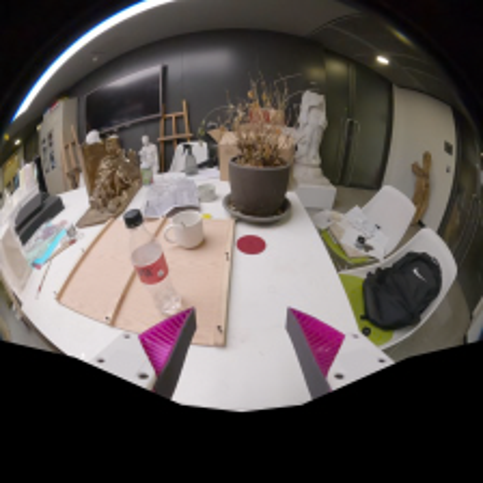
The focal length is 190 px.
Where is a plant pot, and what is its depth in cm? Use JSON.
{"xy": [255, 192], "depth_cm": 61.2}
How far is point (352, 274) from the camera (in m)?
0.853
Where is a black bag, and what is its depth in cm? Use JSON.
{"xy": [395, 296], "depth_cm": 57.9}
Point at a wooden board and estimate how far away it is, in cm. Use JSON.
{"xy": [104, 287], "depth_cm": 41.6}
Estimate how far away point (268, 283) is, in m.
0.464
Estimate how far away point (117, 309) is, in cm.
36.2
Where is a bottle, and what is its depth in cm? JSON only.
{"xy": [147, 259], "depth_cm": 27.5}
